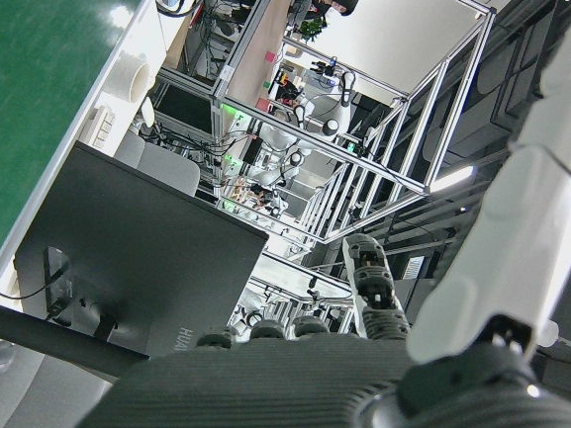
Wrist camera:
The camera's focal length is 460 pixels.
(1) Estimate how far from the lens pixel (408,356) is. In centimeters, please.
Solution: 11.0 centimetres
(2) Compared to pixel (501,213), how much farther from the lens is pixel (23,113), in centimeters?
Solution: 10.1 centimetres
(3) What is the distance between the camera and pixel (93,302), in centimeters?
Solution: 65.7 centimetres
(4) Are the camera and pixel (65,200) separated by more than 110 centimetres? Reply YES or NO.
Solution: NO
(5) Estimate the distance from the camera to pixel (103,421). In centimeters, please.
Solution: 9.2 centimetres
